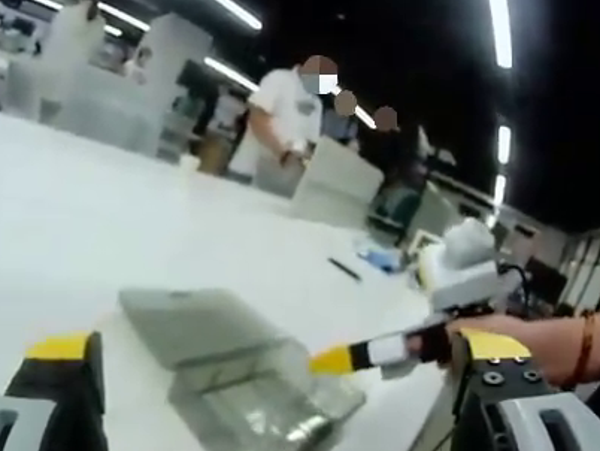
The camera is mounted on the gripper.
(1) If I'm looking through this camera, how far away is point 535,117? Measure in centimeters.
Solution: 307.7
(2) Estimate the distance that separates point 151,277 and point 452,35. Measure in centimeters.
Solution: 358.0
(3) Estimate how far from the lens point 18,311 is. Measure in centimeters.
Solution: 20.3
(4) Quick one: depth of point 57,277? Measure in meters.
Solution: 0.282
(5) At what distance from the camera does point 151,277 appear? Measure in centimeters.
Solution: 40.2
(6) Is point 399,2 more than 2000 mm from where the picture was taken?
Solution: Yes.
